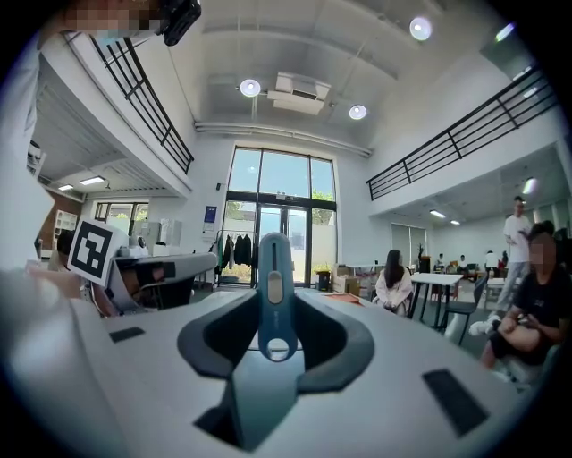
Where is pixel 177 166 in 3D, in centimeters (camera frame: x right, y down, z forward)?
(-227.1, -137.3, 247.4)

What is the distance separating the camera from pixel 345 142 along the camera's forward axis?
3.839 meters

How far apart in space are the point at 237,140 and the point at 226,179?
55.11 inches

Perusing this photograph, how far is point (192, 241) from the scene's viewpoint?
3149 mm

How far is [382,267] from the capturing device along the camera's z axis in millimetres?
3583

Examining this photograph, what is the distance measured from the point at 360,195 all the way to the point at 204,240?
498.0 cm

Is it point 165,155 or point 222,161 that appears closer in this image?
point 165,155

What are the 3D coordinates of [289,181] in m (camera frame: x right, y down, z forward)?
(0.338, -1.471, 4.118)

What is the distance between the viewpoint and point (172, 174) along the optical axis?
2408 mm

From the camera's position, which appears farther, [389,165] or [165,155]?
[389,165]

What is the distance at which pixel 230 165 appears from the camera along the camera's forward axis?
3644 millimetres

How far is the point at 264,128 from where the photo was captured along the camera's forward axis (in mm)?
3506

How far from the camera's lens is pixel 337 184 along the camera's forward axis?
13.457ft

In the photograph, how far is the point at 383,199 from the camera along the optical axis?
3447 millimetres

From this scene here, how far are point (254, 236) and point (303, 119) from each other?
4.438 meters

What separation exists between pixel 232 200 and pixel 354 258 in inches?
158.30

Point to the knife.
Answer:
(273,284)

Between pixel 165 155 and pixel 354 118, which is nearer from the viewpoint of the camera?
pixel 165 155
